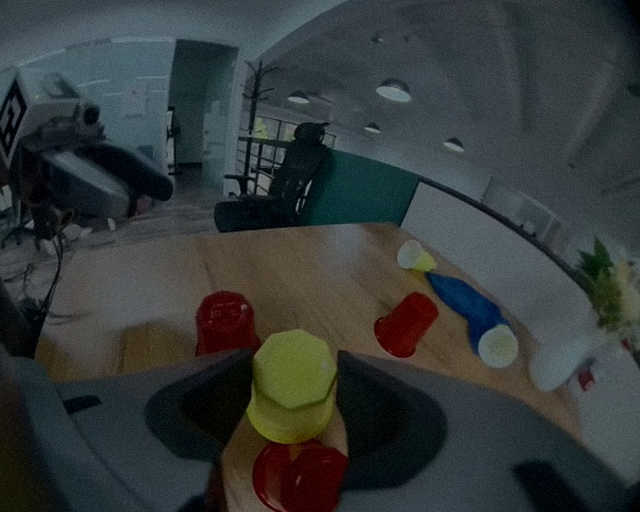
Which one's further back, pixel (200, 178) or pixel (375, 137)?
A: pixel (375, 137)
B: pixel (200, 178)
A

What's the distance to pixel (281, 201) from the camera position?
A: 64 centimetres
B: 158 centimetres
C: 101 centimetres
C

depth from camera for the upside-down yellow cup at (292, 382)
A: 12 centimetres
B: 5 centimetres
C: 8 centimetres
C

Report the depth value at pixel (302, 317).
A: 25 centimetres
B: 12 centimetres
A

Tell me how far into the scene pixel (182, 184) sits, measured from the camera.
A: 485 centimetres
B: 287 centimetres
B

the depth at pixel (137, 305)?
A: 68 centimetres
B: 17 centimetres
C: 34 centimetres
B

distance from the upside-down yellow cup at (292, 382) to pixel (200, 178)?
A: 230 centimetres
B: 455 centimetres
B

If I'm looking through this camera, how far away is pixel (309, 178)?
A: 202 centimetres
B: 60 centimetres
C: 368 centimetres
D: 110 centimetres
D

